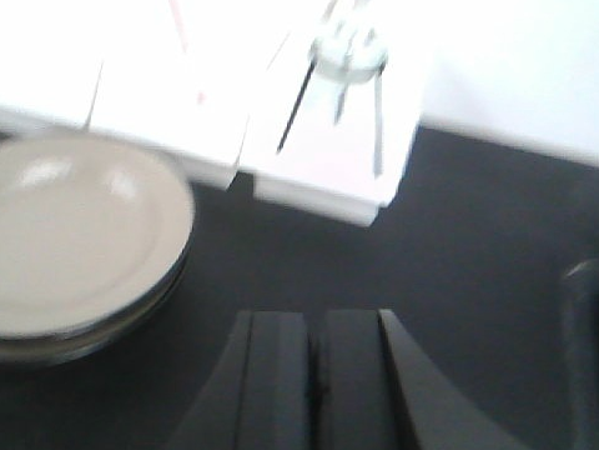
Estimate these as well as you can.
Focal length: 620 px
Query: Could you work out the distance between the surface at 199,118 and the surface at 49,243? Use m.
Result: Around 0.192 m.
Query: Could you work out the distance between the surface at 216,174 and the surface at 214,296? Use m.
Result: Around 0.146 m.
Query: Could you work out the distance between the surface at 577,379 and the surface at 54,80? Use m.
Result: Around 0.561 m.
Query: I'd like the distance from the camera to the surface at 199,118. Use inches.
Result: Around 24.5 in.
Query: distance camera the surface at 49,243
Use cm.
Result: Around 51.8 cm.
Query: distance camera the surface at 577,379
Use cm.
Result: Around 53.4 cm.
